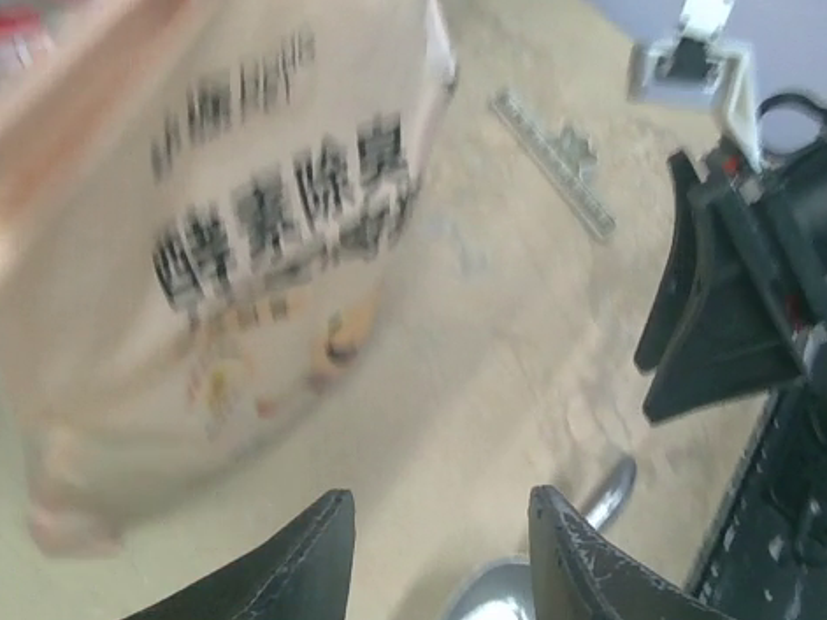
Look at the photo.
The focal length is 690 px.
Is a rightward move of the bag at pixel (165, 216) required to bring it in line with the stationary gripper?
yes
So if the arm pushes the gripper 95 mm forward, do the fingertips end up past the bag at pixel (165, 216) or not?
yes
